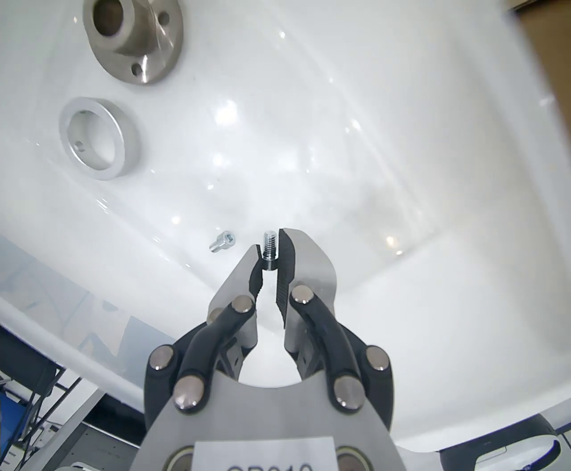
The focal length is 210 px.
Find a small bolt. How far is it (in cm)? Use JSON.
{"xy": [270, 241], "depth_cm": 12.0}
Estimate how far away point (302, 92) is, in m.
0.125
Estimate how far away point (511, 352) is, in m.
0.206
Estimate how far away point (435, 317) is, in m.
0.201
